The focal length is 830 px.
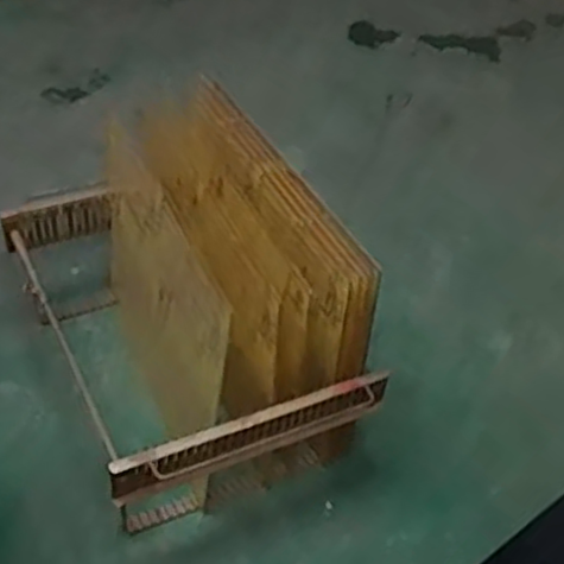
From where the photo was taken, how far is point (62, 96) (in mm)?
1870

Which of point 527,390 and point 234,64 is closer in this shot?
point 527,390

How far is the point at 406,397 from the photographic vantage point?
138.2 centimetres

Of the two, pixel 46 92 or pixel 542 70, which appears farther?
pixel 542 70

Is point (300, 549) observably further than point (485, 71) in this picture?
No

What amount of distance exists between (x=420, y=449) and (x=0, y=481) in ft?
2.118

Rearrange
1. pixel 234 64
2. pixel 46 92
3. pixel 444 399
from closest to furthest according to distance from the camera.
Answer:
1. pixel 444 399
2. pixel 46 92
3. pixel 234 64

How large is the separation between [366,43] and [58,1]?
2.590 feet

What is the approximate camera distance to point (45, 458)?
4.044 ft

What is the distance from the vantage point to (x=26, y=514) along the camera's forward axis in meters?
1.163

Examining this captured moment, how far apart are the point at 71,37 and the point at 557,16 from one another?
4.211ft

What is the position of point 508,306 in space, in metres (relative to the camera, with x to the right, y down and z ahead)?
(0.417, 0.046, 1.534)

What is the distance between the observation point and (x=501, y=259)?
162.7 centimetres

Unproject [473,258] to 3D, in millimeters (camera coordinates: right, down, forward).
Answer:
(368, -45, 1606)

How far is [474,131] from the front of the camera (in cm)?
184.5

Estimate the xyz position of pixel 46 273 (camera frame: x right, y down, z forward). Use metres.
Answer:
(-0.412, -0.014, 1.451)

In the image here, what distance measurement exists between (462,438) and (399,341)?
0.658ft

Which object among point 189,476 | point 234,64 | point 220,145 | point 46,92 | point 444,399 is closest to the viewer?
point 189,476

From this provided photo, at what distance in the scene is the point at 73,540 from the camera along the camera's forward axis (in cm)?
113.1

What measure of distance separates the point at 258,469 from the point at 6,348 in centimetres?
49.7

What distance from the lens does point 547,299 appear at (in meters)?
1.572

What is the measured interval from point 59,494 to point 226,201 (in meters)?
0.483

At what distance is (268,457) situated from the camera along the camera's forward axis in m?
1.234
